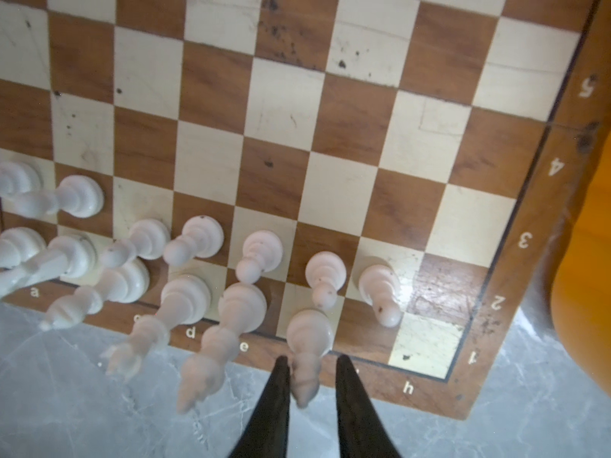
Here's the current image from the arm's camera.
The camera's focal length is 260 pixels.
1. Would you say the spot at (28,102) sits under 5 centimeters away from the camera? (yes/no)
no
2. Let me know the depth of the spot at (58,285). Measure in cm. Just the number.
12.4
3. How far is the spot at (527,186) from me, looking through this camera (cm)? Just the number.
8.9
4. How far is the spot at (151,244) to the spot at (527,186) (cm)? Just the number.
14.2
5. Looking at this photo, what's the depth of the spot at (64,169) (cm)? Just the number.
10.8
